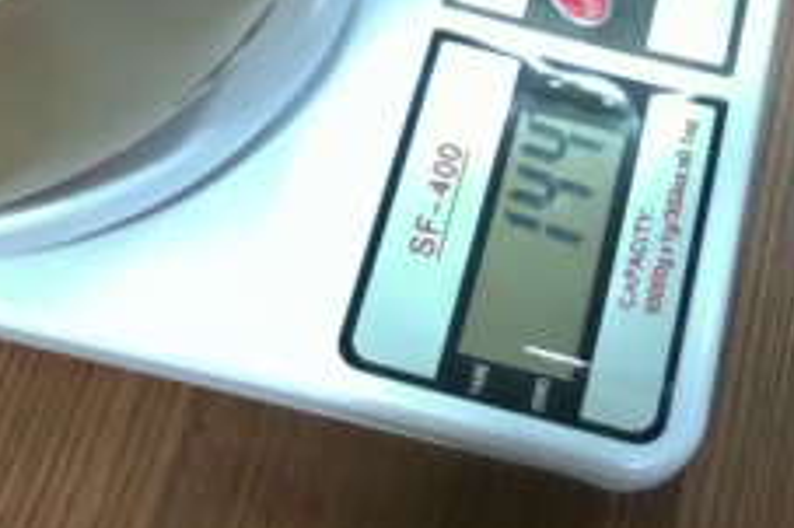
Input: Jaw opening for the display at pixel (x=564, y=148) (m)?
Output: 0.020 m
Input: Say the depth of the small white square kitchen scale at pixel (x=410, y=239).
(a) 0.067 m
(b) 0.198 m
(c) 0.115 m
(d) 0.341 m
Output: b
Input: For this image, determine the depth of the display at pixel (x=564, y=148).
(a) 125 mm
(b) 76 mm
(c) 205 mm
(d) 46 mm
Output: c
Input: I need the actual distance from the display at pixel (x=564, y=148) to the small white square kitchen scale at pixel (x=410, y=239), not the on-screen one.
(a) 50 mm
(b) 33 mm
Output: b
